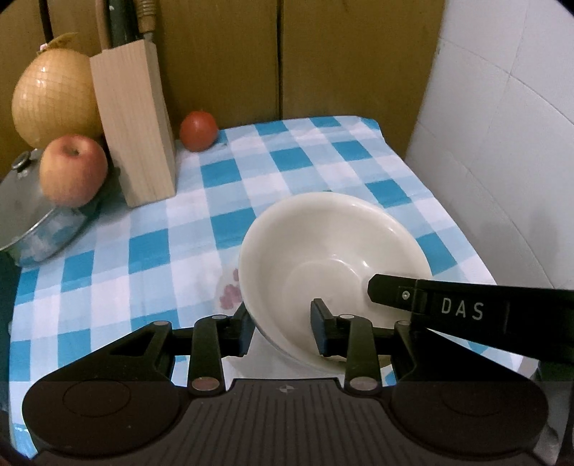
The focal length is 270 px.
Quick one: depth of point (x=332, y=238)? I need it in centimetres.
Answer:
17.8 cm
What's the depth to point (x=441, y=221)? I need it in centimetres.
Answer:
34.0 cm
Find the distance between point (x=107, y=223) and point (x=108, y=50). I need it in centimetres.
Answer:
23.6 cm
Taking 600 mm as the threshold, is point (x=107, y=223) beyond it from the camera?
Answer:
Nope
